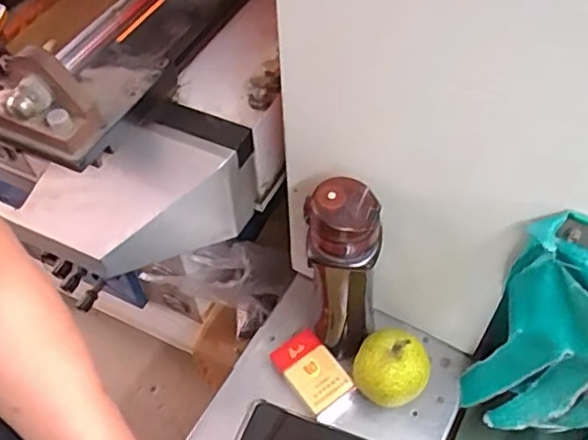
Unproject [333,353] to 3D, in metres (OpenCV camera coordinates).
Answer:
(0.044, 0.151, 0.671)

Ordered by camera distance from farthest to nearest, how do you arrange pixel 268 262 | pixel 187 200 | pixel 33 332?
1. pixel 268 262
2. pixel 187 200
3. pixel 33 332

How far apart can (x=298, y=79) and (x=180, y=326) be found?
2.991 ft

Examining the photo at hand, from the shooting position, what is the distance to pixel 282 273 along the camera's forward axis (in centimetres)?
104.7

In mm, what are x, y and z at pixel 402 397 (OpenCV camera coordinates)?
(112, 183, 612)

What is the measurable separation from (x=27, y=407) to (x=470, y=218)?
0.400m

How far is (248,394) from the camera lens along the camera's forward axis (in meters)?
0.653

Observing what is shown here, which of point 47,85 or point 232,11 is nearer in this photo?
point 47,85

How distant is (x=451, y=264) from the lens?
2.023 feet

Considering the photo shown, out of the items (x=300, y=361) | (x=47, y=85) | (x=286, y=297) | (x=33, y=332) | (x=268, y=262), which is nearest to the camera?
(x=33, y=332)

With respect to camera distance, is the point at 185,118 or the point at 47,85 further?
the point at 185,118

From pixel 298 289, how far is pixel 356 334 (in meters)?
0.109

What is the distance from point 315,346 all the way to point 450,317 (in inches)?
6.13

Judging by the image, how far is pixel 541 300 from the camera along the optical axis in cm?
51.1

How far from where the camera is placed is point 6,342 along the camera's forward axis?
1.215 ft

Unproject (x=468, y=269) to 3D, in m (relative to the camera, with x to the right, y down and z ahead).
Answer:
(0.180, 0.051, 0.610)

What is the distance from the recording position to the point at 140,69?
0.603 meters

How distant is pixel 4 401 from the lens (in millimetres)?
391

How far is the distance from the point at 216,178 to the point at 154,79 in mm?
118

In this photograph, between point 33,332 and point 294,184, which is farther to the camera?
point 294,184

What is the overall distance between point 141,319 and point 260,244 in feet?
1.502

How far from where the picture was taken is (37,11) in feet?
2.543

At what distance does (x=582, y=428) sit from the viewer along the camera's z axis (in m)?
0.562
